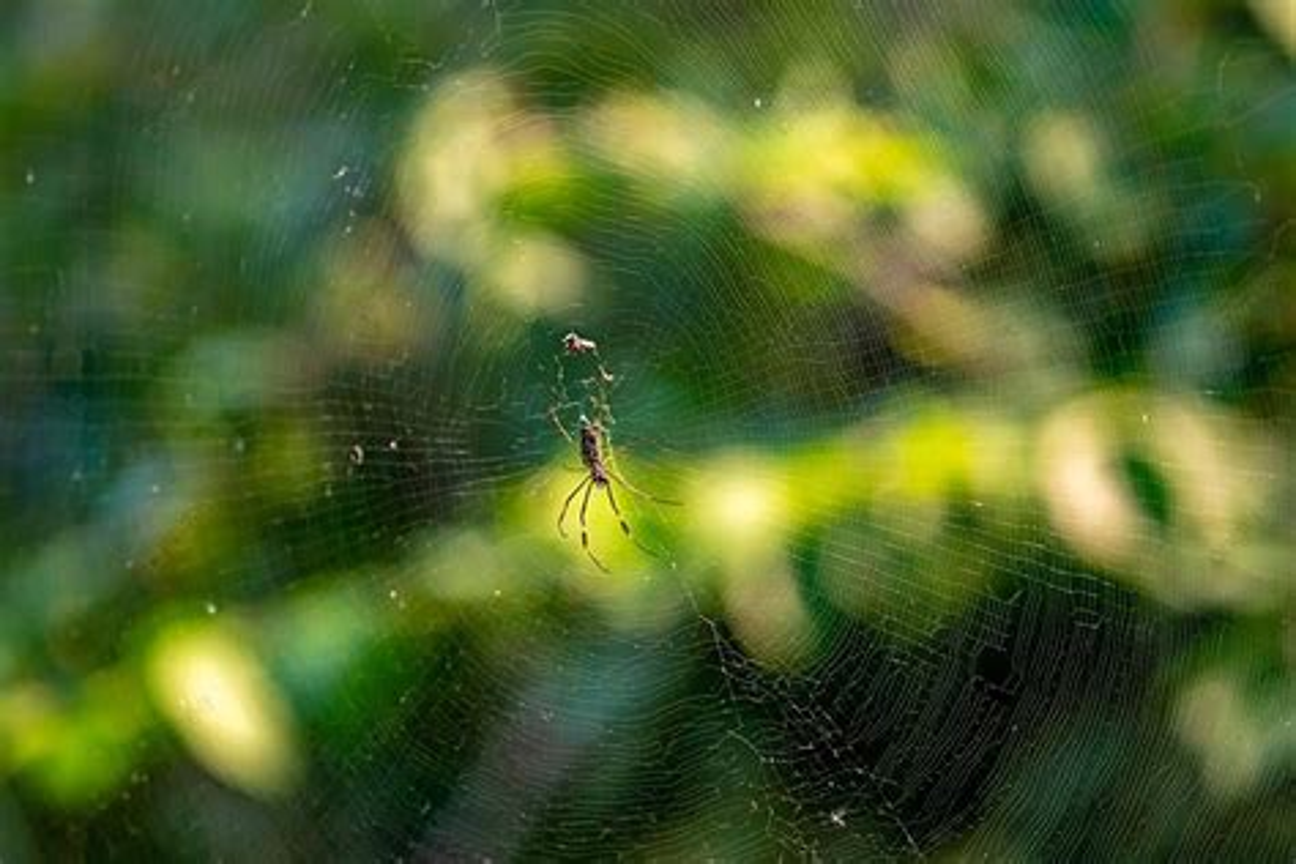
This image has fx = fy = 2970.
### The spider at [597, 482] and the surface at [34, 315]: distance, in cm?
25.0 centimetres.

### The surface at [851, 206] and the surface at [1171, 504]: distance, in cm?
15.1 centimetres.

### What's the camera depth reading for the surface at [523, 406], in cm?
112.2 centimetres.

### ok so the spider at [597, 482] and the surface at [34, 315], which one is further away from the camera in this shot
The spider at [597, 482].

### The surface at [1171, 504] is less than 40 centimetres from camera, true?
No.

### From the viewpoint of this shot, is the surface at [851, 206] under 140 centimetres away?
Yes.

